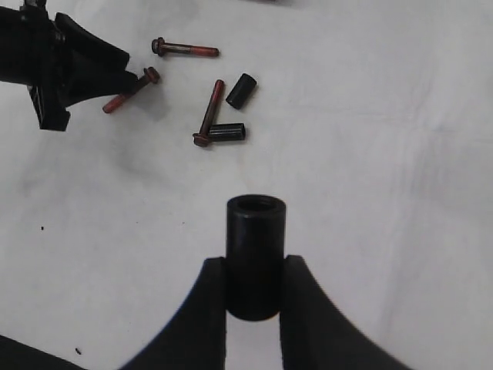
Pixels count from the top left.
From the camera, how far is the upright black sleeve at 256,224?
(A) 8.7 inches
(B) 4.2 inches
(B) 4.2 inches
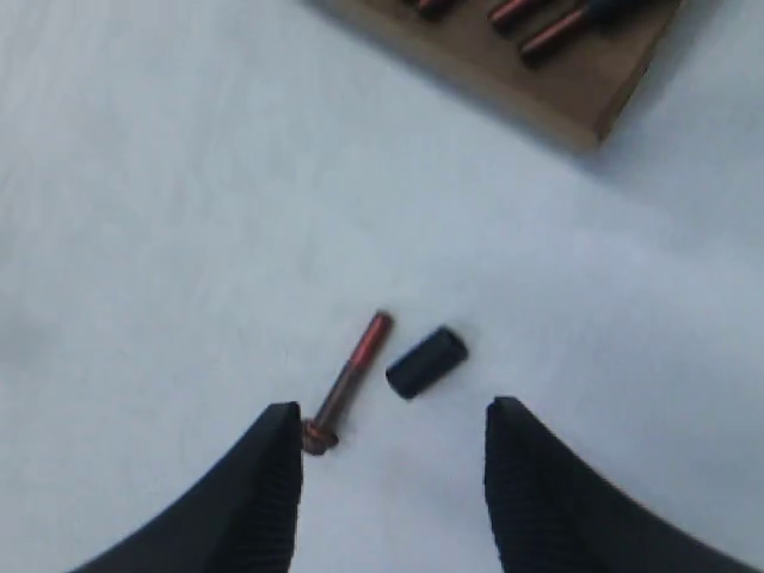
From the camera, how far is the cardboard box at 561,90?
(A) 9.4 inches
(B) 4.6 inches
(A) 9.4 inches
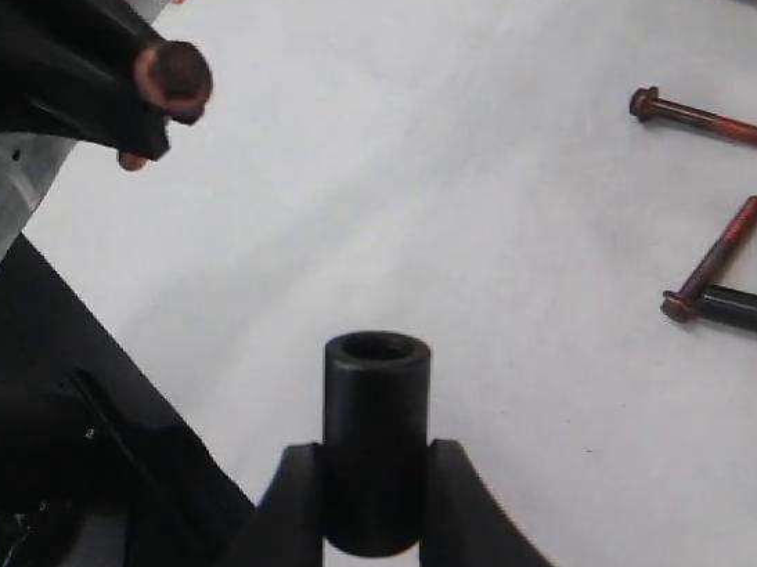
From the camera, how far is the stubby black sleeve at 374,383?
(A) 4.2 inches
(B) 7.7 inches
(A) 4.2 inches
